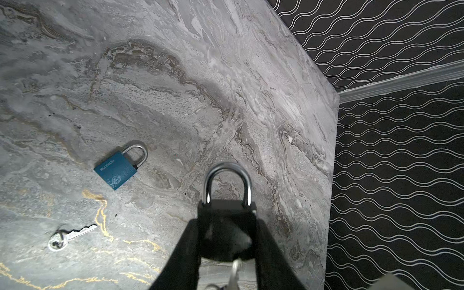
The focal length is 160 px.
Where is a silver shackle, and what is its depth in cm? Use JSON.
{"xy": [226, 166], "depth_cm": 8.6}
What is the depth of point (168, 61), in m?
0.281
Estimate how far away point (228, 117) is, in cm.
34.9
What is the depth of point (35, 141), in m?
0.186
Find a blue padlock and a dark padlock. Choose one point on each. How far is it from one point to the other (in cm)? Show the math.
Blue padlock: pixel (116, 169), depth ~ 21.6 cm
Dark padlock: pixel (226, 218), depth ~ 8.4 cm
Gap in the image plane ~ 14.7 cm
Depth gap = 21.6 - 8.4 = 13.2 cm
Distance = sqrt(gap in the image plane**2 + depth gap**2) = sqrt(14.7**2 + 13.2**2) = 19.8 cm
